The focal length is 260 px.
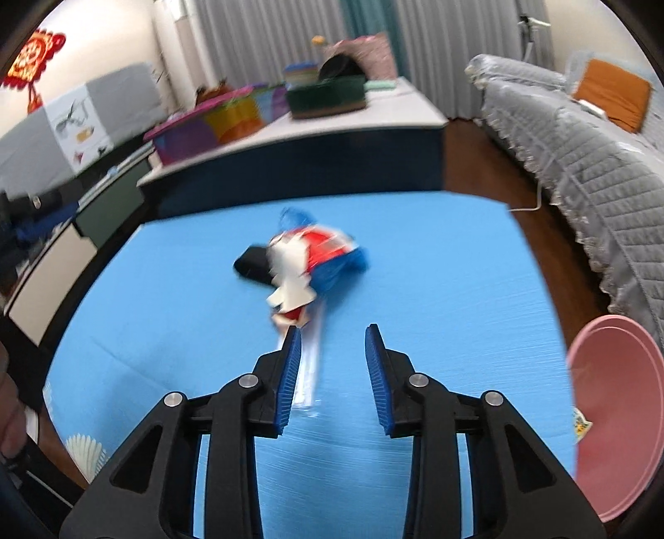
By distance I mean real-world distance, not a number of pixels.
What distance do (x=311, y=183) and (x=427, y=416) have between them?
338 millimetres

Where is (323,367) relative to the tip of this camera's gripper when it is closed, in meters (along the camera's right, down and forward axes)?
(-0.008, 0.035, 0.054)

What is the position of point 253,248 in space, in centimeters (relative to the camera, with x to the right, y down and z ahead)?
(-8.3, -2.6, 25.9)

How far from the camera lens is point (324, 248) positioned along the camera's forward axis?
0.639 feet

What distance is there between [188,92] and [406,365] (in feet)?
7.16

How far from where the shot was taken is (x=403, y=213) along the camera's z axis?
293 millimetres

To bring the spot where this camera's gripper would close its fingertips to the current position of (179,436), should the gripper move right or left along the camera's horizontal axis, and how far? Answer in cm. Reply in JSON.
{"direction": "left", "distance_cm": 4.2}

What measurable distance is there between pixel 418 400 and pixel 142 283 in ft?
1.30

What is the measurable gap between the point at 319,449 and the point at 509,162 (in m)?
1.46

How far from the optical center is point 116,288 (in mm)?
316

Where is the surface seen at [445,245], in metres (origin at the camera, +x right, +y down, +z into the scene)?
(0.118, -0.028, 0.245)

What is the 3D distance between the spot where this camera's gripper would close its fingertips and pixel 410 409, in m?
0.07

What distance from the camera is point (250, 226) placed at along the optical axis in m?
0.34

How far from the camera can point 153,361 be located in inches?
8.25

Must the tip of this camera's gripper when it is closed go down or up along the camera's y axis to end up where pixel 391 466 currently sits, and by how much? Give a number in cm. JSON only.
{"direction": "down", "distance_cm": 8.6}

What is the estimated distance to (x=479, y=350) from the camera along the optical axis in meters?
0.16

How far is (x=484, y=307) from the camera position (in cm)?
18.7

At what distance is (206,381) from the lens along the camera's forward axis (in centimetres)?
18.9

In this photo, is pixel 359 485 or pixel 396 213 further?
pixel 396 213

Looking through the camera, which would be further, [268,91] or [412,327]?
[268,91]

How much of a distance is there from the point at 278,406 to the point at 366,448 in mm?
106

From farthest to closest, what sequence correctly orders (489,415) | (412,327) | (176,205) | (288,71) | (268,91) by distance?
(288,71) → (176,205) → (268,91) → (412,327) → (489,415)

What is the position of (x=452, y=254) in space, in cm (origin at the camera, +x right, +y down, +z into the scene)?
(12.1, -1.8, 23.4)

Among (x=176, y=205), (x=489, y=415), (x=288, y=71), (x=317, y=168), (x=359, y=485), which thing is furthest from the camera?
(x=288, y=71)

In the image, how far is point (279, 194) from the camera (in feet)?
1.22

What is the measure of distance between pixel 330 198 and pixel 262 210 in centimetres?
10.4

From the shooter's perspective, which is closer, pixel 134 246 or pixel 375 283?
pixel 375 283
